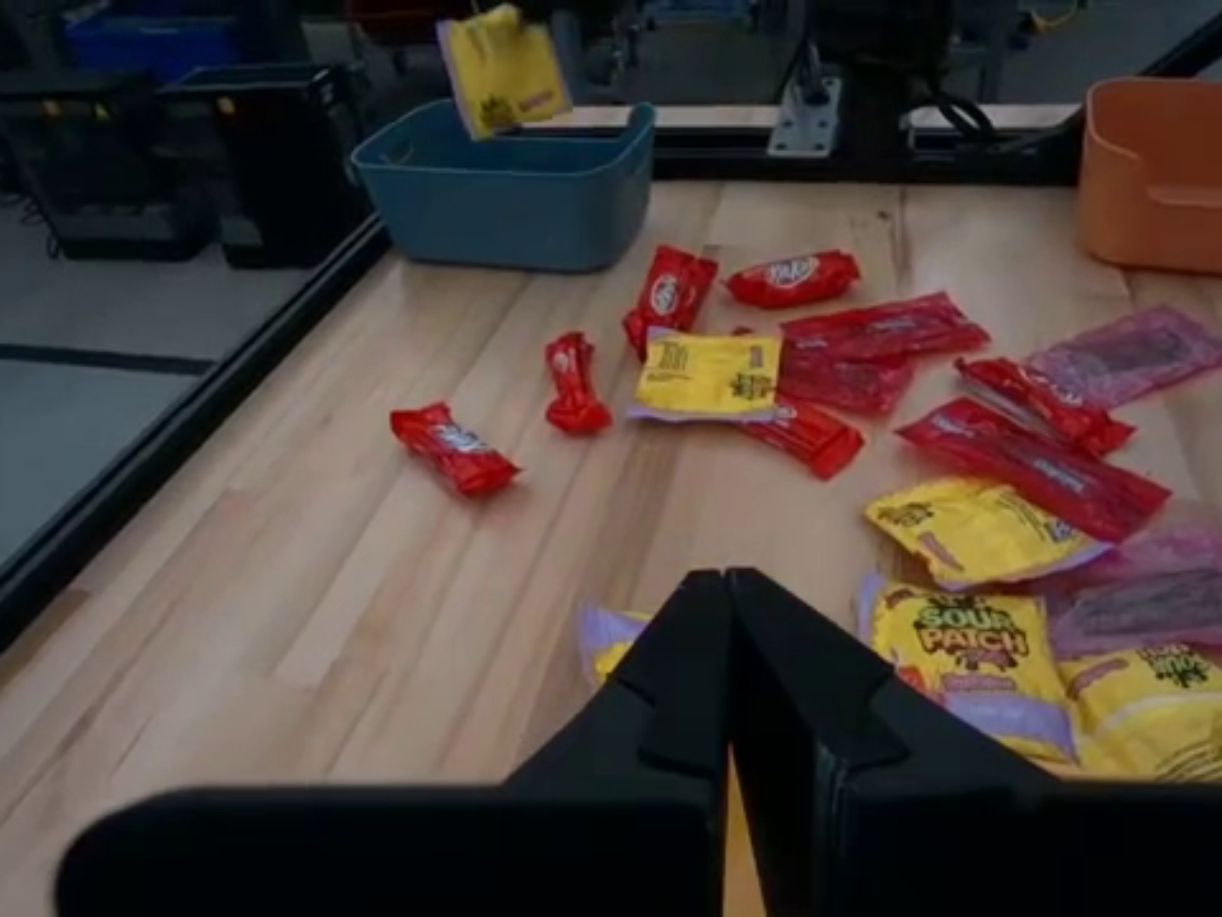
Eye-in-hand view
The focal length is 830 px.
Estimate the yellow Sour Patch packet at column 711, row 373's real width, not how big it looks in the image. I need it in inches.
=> About 2.9 inches.
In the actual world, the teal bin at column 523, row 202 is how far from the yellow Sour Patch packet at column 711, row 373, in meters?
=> About 0.187 meters.
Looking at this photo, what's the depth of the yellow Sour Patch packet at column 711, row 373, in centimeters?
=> About 45.9 centimeters.
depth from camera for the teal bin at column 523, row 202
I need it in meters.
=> About 0.540 meters.
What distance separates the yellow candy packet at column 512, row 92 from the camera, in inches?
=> About 22.2 inches.
